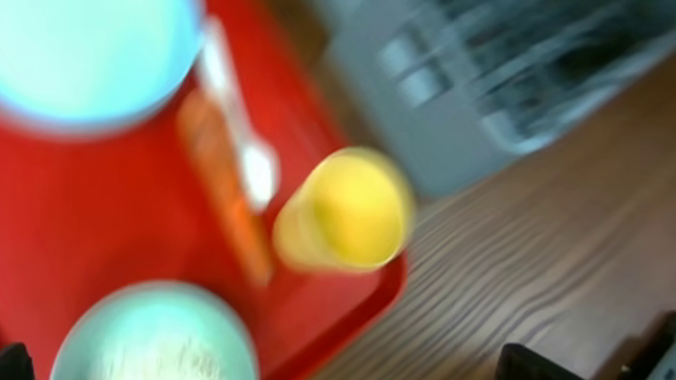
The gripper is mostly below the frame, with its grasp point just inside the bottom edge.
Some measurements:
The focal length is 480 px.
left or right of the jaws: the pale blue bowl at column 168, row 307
Relative to the gripper, the pale blue bowl at column 168, row 307 is on the left.

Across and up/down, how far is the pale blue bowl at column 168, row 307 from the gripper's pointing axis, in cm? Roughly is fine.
The in-plane displacement from the gripper axis to the pale blue bowl at column 168, row 307 amounts to 6 cm to the left and 13 cm down.

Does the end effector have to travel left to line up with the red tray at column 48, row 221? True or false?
true

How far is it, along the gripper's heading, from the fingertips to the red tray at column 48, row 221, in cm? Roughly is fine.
Looking down the gripper's axis, the fingertips are behind the red tray at column 48, row 221 by 21 cm.

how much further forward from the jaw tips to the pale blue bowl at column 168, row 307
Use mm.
The approach-axis offset between the TCP and the pale blue bowl at column 168, row 307 is 176 mm.

